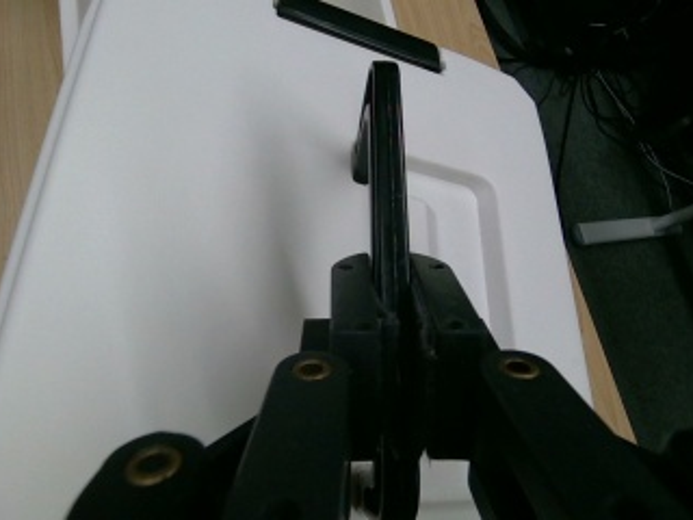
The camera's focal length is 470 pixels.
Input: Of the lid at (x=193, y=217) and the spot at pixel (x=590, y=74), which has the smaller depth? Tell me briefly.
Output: The lid at (x=193, y=217) is closest.
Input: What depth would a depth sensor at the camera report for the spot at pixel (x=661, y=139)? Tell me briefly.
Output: 157.3 cm, roughly.
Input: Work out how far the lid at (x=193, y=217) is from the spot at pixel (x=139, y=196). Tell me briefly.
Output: Roughly 2.0 cm.
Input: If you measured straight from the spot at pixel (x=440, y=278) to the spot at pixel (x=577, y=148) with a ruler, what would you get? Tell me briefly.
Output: Best guess: 163.5 cm.
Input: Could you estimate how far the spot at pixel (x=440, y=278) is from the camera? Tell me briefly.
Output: 9.5 cm from the camera.
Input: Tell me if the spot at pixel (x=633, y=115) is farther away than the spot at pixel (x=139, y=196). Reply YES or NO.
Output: YES
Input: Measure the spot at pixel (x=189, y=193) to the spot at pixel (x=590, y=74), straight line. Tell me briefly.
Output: About 183.6 cm apart.
